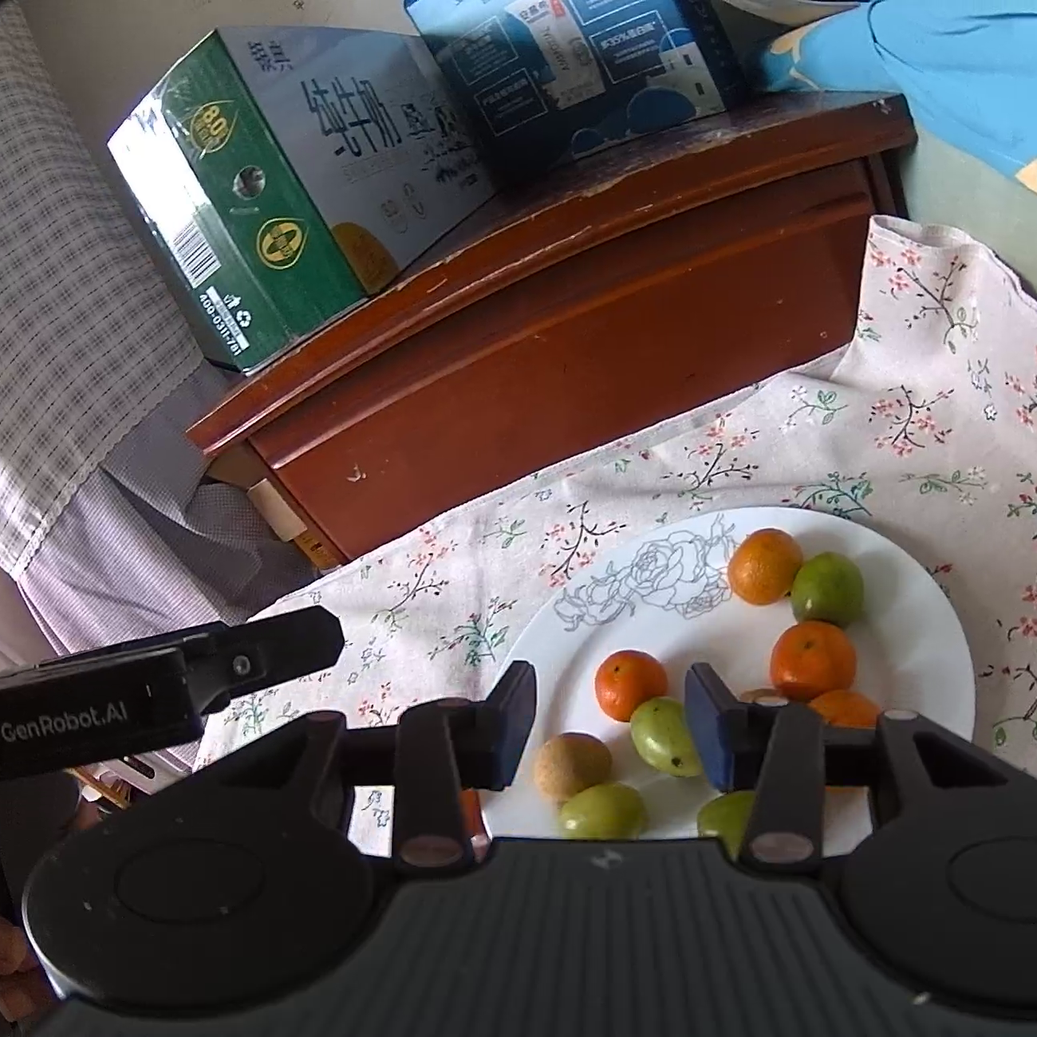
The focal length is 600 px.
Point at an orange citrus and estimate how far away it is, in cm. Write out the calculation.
Pixel: (764, 565)
Opposite edges: (747, 603), (780, 531)
Span in the image = sqrt((780 - 747)**2 + (603 - 531)**2) = 79 px
Real span ~ 3.4 cm
Distance = focal length * real span / span in the image = 600 * 3.4 / 79 = 25.8 cm
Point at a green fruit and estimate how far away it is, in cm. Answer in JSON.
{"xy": [826, 589], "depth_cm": 21.9}
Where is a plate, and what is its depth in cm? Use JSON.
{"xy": [923, 663], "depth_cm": 19.7}
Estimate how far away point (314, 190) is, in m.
0.256
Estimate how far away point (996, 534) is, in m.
0.225
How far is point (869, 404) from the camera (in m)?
0.309
